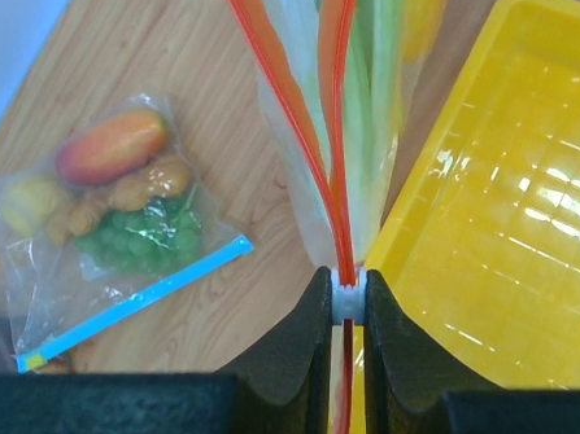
Planning a pinch grasp on the yellow fruit at (29,200): how wide is it? Roughly is fine.

55 mm.

Estimate the distance from the camera to the yellow fruit at (29,200). Roughly is fine.

436 mm.

